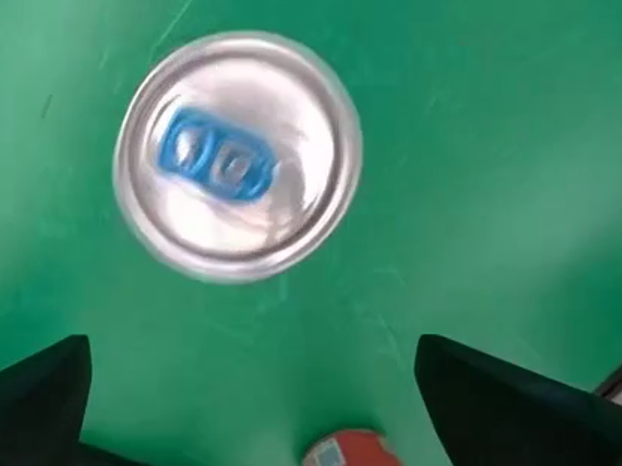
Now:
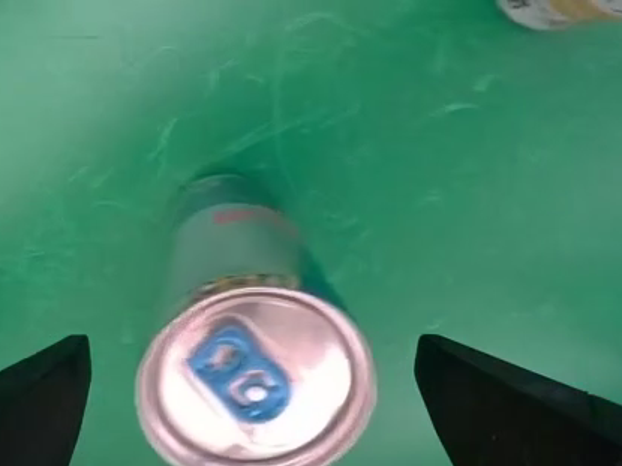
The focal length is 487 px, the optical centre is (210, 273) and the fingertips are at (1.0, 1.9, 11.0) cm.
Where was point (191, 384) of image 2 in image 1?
[184, 190]
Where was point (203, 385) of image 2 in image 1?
[192, 185]
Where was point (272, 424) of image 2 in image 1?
[269, 197]
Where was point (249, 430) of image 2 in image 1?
[253, 215]
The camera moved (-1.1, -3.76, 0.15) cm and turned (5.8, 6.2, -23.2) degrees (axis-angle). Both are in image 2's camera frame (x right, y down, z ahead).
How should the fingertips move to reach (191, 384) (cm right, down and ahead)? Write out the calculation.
Same point in image 1: (184, 190)
Lens distortion: small
Without the rotation = (184, 190) rotated by (-5.8, -6.2, 23.2) degrees = (158, 224)
Parallax in y = 224 - 384 = -160 px
Pixels from centre = 224 - 273 = -49 px
Depth = (focal length * move down - pixels from centre * move ahead) / parallax = (487 * (-3.76) - (-49) * 0.15) / (-160) = (-1831.12 - (-7.35)) / (-160) = -1823.77 / (-160) = 11.4 cm
Right of the camera = (x - centre x) * depth / focal length = (191 - 210) * 11.4 / 487 = -0.4 cm
Down from the camera = (y - centre y) * depth / focal length = (384 - 273) * 11.4 / 487 = 2.6 cm
From the fingertips = (right, down, depth) - fingertips = (-0.4, 2.6, 11.4) - (1.0, 1.9, 11.0) = (-1.4, 0.7, 0.4) cm
Would closing now pinch that exact spot? yes
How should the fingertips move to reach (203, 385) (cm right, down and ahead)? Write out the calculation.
Same point in image 1: (192, 185)
Lens distortion: small
Without the rotation = (192, 185) rotated by (-5.8, -6.2, 23.2) degrees = (167, 223)
Parallax in y = 223 - 385 = -162 px
Pixels from centre = 223 - 273 = -50 px
Depth = (focal length * move down - pixels from centre * move ahead) / parallax = (487 * (-3.76) - (-50) * 0.15) / (-162) = (-1831.12 - (-7.5)) / (-162) = -1823.62 / (-162) = 11.3 cm
Right of the camera = (x - centre x) * depth / focal length = (203 - 210) * 11.3 / 487 = -0.2 cm
Down from the camera = (y - centre y) * depth / focal length = (385 - 273) * 11.3 / 487 = 2.6 cm
From the fingertips = (right, down, depth) - fingertips = (-0.2, 2.6, 11.3) - (1.0, 1.9, 11.0) = (-1.2, 0.7, 0.3) cm
Would closing now pinch that exact spot? yes
